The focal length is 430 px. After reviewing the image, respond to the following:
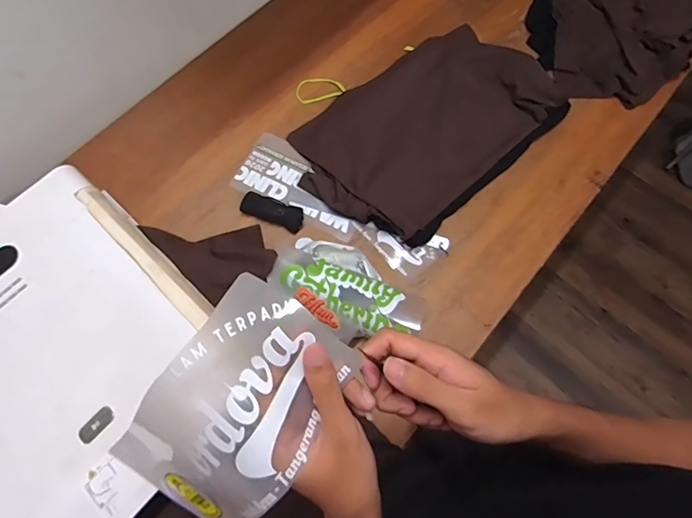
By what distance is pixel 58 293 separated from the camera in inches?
25.41

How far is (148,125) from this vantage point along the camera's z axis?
0.987 meters

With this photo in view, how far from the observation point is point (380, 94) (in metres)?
0.919

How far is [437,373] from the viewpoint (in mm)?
316

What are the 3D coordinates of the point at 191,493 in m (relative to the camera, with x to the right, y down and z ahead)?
(-0.124, 0.185, 0.357)

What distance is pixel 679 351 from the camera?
5.194ft

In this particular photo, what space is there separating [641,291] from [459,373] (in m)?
1.688

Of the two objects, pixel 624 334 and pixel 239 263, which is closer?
pixel 239 263

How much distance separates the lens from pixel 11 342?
0.617 metres

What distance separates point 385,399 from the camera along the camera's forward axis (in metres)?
0.330

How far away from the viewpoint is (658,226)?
5.668ft

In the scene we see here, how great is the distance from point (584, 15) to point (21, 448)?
1.305 meters

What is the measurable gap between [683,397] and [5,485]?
1.859 metres

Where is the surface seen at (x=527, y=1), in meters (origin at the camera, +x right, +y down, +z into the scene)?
(0.447, -0.637, 1.029)

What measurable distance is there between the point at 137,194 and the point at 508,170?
78.7 cm

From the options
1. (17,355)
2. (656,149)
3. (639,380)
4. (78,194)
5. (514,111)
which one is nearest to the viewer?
(17,355)

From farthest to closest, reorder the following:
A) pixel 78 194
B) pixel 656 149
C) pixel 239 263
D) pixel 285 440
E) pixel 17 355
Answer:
pixel 656 149 > pixel 239 263 > pixel 78 194 > pixel 17 355 > pixel 285 440

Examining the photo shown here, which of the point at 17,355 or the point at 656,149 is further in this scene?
the point at 656,149

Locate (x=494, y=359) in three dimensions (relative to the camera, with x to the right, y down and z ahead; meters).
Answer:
(0.523, 0.351, 1.574)

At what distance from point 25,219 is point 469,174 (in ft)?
2.623

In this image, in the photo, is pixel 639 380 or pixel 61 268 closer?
pixel 61 268

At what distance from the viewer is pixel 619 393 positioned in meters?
1.530

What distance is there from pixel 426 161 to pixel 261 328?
0.664 meters
